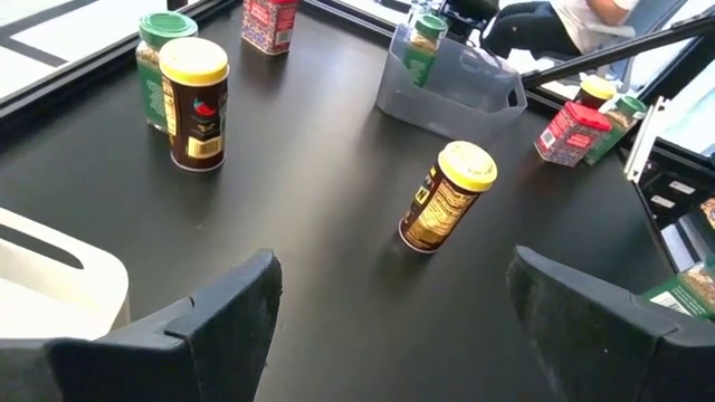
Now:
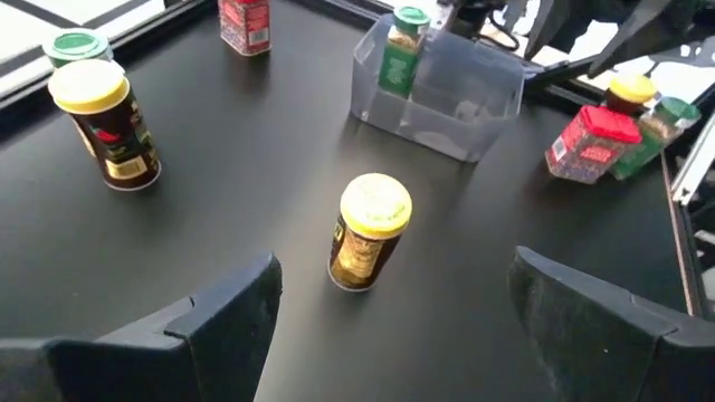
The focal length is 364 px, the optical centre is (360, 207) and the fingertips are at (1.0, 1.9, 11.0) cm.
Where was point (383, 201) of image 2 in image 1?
[477, 160]
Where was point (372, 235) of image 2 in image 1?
[472, 187]
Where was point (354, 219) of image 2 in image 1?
[458, 173]
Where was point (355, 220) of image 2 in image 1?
[459, 174]
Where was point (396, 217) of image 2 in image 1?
[489, 172]
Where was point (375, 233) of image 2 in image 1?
[475, 186]
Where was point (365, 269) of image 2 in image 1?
[449, 226]
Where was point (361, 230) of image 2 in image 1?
[464, 182]
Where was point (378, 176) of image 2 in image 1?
[463, 144]
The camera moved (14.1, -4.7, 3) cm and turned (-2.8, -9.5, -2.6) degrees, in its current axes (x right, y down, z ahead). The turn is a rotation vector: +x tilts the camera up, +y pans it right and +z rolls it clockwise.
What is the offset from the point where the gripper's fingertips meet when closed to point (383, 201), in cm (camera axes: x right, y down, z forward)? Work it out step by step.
In image 1: (477, 160)
Lens distortion: small
Without the rotation = (477, 160) rotated by (2.8, 9.5, 2.6) degrees = (552, 145)
Parallax in x = 552 - 383 = 169 px
Pixels from centre = 552 - 360 = 192 px
Depth = (focal length · move right - pixels from centre · move ahead) / parallax = (364 · 14.1 - 192 · 3) / 169 = (5132.4 - 576) / 169 = 4556.4 / 169 = 27.0 cm
Right of the camera = (x - centre x) · depth / focal length = (383 - 360) · 27.0 / 364 = 1.7 cm
Down from the camera = (y - centre y) · depth / focal length = (201 - 207) · 27.0 / 364 = -0.4 cm
From the fingertips = (right, down, depth) - fingertips = (1.7, -0.4, 27.0) - (1.0, 1.9, 11.0) = (0.7, -2.3, 16.0) cm
Between the fingers? no
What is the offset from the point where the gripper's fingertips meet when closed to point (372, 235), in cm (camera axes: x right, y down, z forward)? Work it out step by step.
In image 1: (472, 187)
Lens distortion: small
Without the rotation = (472, 187) rotated by (2.8, 9.5, 2.6) degrees = (544, 174)
Parallax in x = 544 - 372 = 172 px
Pixels from centre = 544 - 360 = 184 px
Depth = (focal length · move right - pixels from centre · move ahead) / parallax = (364 · 14.1 - 184 · 3) / 172 = (5132.4 - 552) / 172 = 4580.4 / 172 = 26.6 cm
Right of the camera = (x - centre x) · depth / focal length = (372 - 360) · 26.6 / 364 = 0.9 cm
Down from the camera = (y - centre y) · depth / focal length = (235 - 207) · 26.6 / 364 = 2.0 cm
From the fingertips = (right, down, depth) - fingertips = (0.9, 2.0, 26.6) - (1.0, 1.9, 11.0) = (-0.1, 0.1, 15.6) cm
Between the fingers? no
